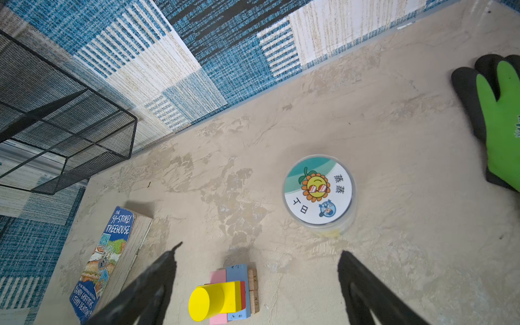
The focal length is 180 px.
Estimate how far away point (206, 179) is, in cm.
41.1
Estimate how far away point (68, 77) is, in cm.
39.0
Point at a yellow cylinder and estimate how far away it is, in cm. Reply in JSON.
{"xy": [206, 299], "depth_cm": 20.8}
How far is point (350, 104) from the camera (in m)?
0.336
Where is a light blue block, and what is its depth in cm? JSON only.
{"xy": [237, 271], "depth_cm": 26.6}
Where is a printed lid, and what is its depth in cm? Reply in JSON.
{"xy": [318, 181], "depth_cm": 21.4}
